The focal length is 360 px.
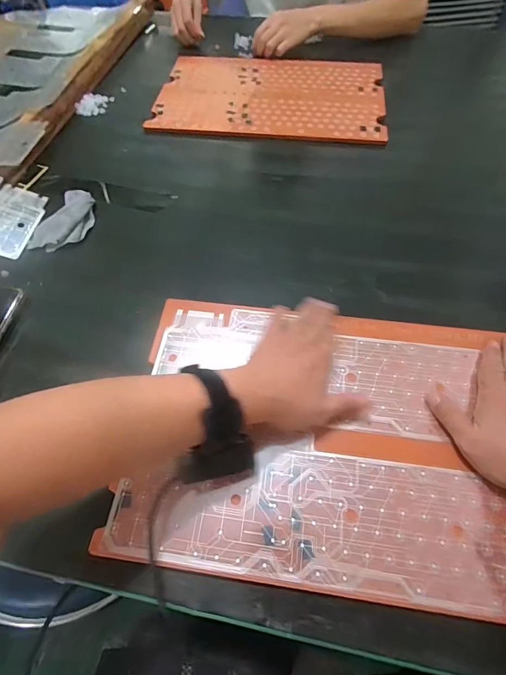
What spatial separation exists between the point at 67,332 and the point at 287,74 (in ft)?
2.200

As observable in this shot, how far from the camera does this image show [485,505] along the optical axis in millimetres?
333

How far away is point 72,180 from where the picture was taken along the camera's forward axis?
585 mm

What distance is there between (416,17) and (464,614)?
1063mm

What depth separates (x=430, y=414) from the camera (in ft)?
1.226

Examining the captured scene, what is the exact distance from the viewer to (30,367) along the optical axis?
0.431 metres

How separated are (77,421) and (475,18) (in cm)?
230.2

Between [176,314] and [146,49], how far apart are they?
0.830m

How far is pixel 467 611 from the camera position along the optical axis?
28.9 cm

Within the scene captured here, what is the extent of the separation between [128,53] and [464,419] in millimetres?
1037

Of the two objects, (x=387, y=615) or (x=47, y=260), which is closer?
(x=387, y=615)

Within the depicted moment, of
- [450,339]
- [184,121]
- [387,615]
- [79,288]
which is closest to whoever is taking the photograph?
[387,615]

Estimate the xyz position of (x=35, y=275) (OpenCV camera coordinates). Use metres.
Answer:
(-0.299, -0.085, 0.492)

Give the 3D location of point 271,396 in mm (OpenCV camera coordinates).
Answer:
(16, 50, 308)

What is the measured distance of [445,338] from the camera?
1.372 ft

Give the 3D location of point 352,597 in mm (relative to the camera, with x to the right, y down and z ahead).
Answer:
(83, 218, 300)

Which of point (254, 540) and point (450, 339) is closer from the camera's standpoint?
point (254, 540)

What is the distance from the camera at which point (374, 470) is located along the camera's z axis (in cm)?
34.8

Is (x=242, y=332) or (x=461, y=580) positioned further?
(x=242, y=332)

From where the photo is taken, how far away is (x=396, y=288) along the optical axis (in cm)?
46.1

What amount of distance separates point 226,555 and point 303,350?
200 mm

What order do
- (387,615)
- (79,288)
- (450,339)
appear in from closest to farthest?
(387,615) < (450,339) < (79,288)

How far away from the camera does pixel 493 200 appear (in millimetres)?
1581
